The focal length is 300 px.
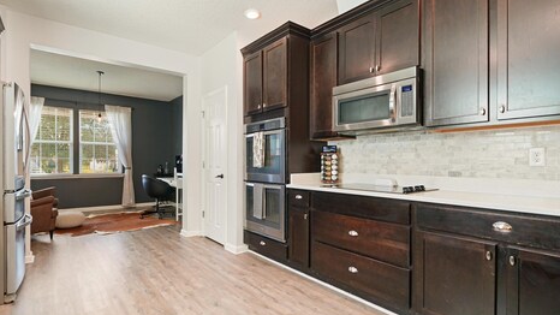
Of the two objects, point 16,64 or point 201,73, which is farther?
point 201,73

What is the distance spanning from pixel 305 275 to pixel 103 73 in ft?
16.3

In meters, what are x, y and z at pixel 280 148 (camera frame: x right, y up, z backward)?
(-0.01, 0.09, -3.16)

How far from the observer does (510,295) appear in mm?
1672

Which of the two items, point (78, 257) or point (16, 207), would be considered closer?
point (16, 207)

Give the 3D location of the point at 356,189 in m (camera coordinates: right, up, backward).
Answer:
(0.61, -0.26, -2.52)

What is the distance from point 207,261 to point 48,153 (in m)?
5.12

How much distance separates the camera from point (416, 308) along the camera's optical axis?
6.71ft

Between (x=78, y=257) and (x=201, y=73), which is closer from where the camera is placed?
(x=78, y=257)

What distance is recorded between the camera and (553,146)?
2.03m

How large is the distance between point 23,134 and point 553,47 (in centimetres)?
382

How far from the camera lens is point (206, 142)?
4.31 metres

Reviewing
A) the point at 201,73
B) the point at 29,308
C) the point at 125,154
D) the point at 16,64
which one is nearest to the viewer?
the point at 29,308

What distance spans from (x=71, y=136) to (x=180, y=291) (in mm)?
5578

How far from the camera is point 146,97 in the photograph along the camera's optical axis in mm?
7163

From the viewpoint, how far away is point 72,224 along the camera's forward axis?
463 centimetres

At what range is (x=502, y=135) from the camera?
2.22 m

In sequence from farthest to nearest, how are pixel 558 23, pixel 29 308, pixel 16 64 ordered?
1. pixel 16 64
2. pixel 29 308
3. pixel 558 23

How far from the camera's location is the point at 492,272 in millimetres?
1729

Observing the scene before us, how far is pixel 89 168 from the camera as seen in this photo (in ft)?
21.5

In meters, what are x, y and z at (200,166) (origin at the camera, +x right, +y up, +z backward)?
(-1.21, -0.14, -4.47)

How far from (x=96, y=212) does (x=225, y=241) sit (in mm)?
4074

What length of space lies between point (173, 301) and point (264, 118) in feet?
6.67
